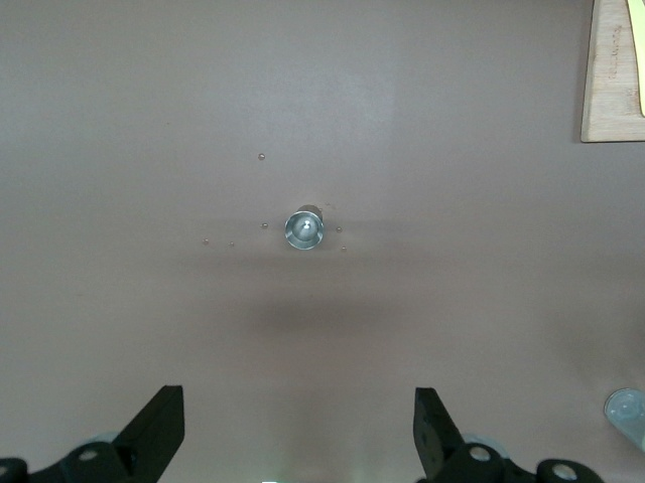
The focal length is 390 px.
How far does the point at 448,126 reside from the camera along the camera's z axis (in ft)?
1.869

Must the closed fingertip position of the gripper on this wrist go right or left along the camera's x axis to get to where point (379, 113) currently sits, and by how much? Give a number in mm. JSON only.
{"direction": "right", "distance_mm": 87}

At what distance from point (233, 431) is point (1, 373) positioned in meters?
0.392

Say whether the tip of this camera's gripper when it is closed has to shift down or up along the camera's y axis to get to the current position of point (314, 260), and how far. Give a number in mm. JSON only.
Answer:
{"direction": "up", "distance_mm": 40}

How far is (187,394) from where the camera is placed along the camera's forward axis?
650mm

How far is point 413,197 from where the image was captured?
58.9 centimetres

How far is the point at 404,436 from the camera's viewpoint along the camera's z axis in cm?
66.8

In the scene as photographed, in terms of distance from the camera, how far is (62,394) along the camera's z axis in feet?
2.123

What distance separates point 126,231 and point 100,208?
0.051 meters

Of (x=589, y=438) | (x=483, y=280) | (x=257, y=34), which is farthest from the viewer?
(x=589, y=438)

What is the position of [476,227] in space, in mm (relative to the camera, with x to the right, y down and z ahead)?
(231, -28, 599)

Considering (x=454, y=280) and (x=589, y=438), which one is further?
(x=589, y=438)

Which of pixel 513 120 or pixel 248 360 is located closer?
pixel 513 120

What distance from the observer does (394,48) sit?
54.9cm

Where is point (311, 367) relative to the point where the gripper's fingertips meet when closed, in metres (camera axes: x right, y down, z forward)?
(-0.013, 0.139, 0.478)

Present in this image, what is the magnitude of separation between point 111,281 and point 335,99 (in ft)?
1.456

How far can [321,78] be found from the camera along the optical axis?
55.5cm

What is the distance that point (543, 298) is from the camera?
2.042ft

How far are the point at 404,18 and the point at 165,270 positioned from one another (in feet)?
1.675

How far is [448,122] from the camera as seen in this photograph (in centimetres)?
56.8

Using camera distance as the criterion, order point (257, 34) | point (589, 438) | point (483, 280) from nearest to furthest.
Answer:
1. point (257, 34)
2. point (483, 280)
3. point (589, 438)

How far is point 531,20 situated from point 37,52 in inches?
27.34

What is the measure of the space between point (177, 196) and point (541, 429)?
2.354ft

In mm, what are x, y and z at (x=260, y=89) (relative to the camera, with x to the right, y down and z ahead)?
(-94, -225, 557)

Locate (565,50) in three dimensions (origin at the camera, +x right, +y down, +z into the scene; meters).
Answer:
(0.341, -0.278, 0.550)

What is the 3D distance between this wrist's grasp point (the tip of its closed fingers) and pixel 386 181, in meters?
0.460

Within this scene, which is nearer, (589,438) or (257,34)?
(257,34)
